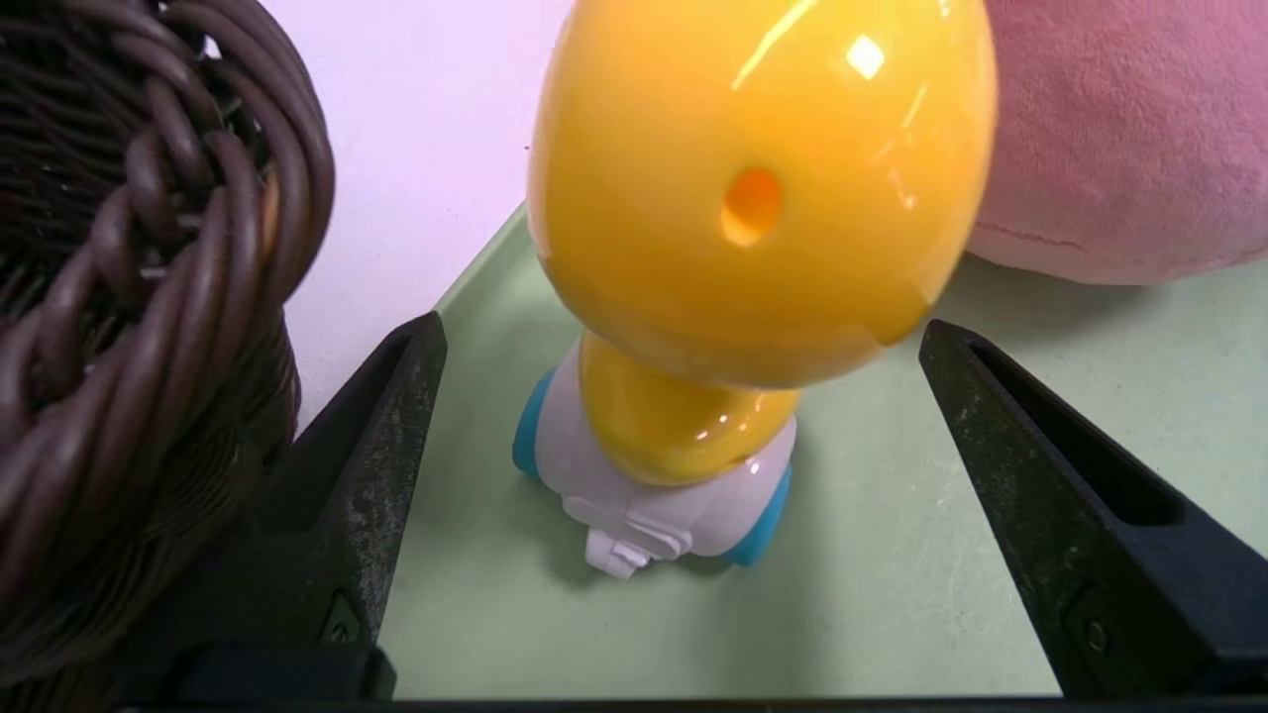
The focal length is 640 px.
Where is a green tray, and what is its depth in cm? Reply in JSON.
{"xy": [874, 610], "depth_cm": 14.3}
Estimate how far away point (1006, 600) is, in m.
0.144
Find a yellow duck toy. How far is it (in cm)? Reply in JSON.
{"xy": [759, 161], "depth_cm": 5.5}
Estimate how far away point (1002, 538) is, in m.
0.097
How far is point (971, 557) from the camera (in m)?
0.147
